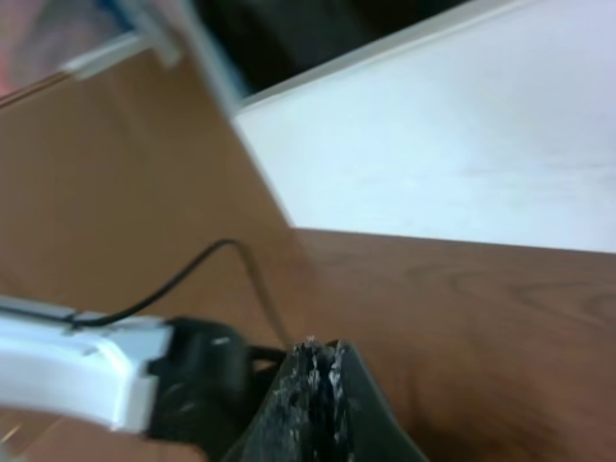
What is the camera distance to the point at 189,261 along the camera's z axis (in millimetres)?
1061

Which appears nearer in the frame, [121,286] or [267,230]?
[121,286]

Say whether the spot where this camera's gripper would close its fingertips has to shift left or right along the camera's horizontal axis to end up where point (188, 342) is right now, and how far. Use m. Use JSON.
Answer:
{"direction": "left", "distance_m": 0.084}

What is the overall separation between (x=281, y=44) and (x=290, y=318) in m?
0.568

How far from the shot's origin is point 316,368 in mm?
78

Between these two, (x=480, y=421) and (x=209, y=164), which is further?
(x=209, y=164)

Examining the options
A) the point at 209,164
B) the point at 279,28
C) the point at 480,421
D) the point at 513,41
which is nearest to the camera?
the point at 480,421

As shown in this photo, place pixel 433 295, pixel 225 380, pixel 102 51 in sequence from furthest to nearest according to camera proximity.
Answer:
pixel 102 51 > pixel 433 295 > pixel 225 380

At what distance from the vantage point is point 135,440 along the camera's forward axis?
72.3cm

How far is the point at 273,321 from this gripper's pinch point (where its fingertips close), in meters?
0.766

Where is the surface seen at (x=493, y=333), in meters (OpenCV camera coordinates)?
(0.248, 0.136, 0.552)

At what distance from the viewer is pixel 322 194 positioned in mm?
1018

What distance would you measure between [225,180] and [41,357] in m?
0.895

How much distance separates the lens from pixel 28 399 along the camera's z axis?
0.814 feet

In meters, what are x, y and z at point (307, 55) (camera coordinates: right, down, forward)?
(-0.001, -0.353, 0.836)

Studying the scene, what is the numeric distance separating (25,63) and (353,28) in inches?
26.41

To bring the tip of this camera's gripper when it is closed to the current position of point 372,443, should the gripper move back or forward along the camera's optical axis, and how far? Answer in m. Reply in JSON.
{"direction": "back", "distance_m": 0.040}

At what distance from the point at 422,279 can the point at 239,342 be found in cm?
48.4

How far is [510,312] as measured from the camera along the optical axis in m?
0.569

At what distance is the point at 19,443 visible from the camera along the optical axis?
2.921ft

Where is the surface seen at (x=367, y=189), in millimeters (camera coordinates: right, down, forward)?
(127, -89, 884)

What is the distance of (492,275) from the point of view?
0.649 meters

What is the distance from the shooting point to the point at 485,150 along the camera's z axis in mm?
628

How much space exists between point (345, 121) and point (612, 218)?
18.51 inches

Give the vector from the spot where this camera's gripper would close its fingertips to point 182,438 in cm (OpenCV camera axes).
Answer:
(-7.9, 9.5, 16.4)

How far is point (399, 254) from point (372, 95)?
1.016 feet

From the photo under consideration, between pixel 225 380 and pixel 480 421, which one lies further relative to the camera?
pixel 480 421
